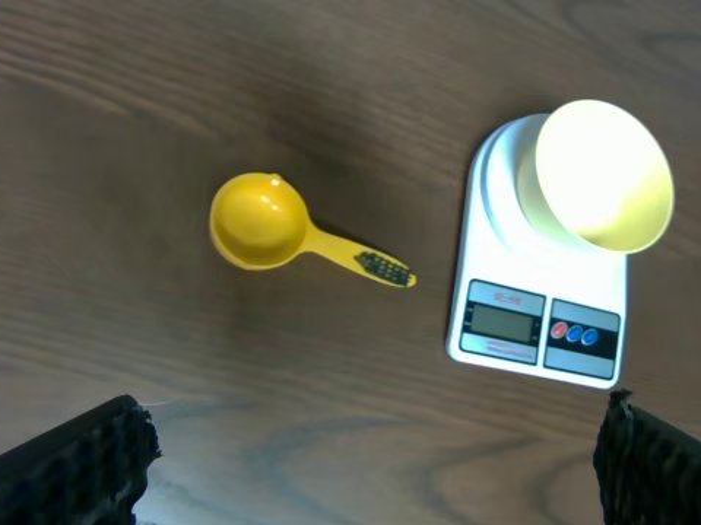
Question: lateral delta fingertips to the bright yellow scoop
Tell me briefly.
Answer: About 78 mm to the left.

Question: How much do the fingers need to go left or right to get in line with the blue button at (590, 336)? Tell me briefly.
Answer: About 171 mm to the right.

Question: how far do I still have to push forward to be even with the white scale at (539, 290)
Tell me briefly.
Answer: Roughly 255 mm.

Question: Left or right: where is the display at (500, 323) relative to the jaws? Tell me briefly.
Answer: Right, no doubt.

Question: I need the approach-axis distance from the fingertips to the bright yellow scoop. Tell me briefly.
Answer: 227 mm forward.

Question: Tool tip moves 600 mm along its heading. Still short of the pale yellow bowl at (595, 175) afterwards?
Answer: no

